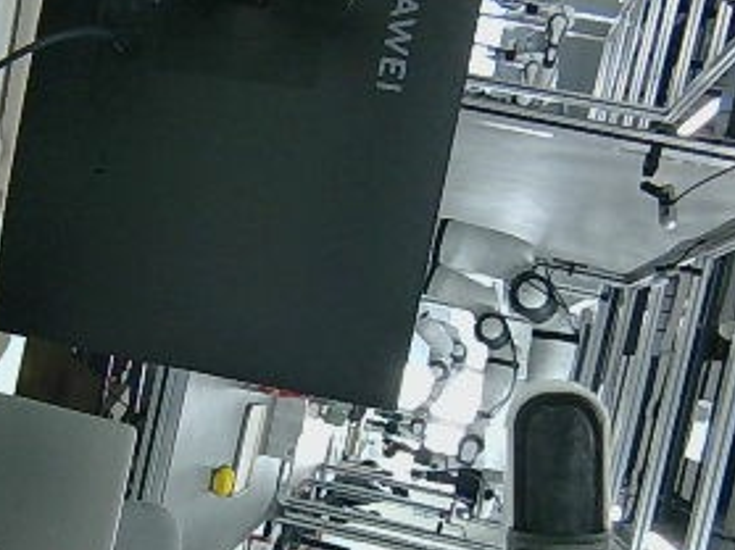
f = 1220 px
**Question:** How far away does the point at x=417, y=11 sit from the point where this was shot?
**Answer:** roughly 84.7 cm

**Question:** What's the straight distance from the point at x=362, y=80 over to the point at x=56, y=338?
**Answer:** roughly 28.5 cm

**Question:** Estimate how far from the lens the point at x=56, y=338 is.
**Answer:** roughly 88.1 cm

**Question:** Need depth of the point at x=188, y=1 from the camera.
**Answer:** roughly 88.0 cm

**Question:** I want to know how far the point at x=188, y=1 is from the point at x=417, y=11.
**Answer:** roughly 16.3 cm

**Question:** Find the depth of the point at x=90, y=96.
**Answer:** roughly 88.9 cm

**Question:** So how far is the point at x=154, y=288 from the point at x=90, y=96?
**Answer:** roughly 14.7 cm

